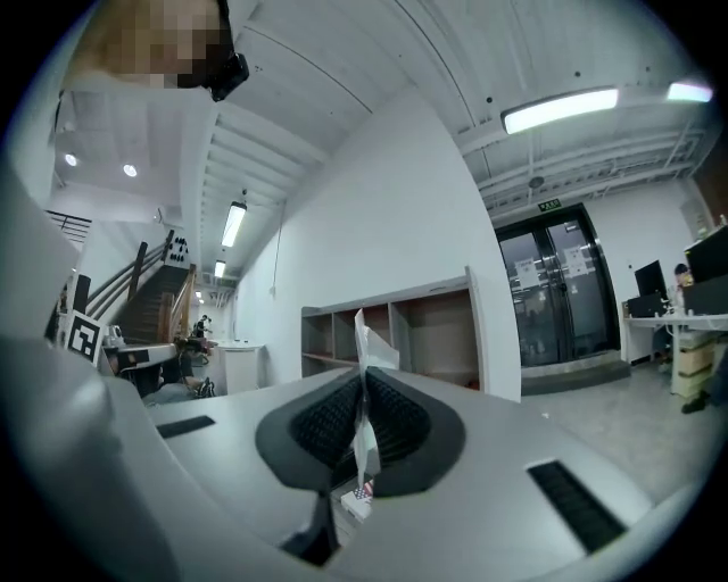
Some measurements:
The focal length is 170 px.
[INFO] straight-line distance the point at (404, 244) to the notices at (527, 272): 286.2 cm
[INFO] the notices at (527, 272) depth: 219.4 cm
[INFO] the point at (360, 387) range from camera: 9.9 cm
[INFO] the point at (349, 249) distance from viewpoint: 96.2 cm
